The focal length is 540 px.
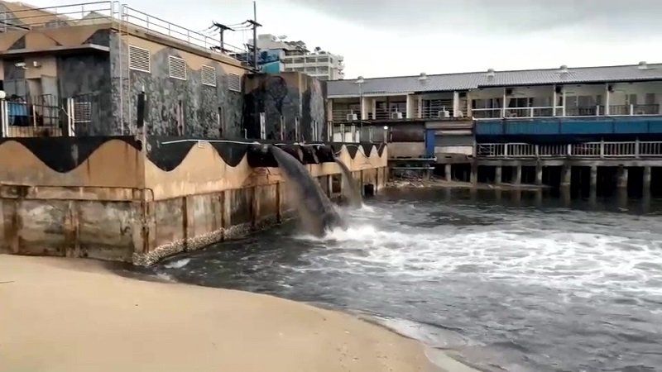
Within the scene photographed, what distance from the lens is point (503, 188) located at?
128 feet

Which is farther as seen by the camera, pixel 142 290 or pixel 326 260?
pixel 326 260

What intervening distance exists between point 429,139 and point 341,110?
42.9 ft

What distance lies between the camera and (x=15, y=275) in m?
11.1

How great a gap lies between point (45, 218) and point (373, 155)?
2662 centimetres

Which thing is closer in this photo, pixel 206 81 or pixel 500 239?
pixel 500 239

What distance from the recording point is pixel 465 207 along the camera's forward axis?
27.5 m

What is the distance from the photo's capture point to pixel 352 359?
288 inches

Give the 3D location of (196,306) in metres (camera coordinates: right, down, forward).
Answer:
(-2.41, 2.16, 9.63)

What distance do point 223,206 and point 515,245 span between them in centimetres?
923

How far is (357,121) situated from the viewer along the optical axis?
157ft

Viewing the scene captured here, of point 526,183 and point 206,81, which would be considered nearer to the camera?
point 206,81

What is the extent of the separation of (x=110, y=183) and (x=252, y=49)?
23056 mm

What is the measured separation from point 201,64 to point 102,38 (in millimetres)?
5962

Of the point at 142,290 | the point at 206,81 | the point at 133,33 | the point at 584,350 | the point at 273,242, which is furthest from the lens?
the point at 206,81

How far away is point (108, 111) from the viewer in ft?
66.0

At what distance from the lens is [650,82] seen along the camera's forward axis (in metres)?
44.3

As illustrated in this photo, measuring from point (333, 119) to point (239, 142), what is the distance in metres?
35.3

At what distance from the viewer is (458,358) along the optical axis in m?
7.75

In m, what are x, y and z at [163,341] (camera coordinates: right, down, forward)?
(-2.34, 2.18, 7.52)

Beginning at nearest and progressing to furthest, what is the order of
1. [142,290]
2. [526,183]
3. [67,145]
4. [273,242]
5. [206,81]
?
1. [142,290]
2. [67,145]
3. [273,242]
4. [206,81]
5. [526,183]

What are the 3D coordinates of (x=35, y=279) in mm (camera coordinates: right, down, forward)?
(-5931, 1866, 10789)

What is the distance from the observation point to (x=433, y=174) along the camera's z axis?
43.0 m
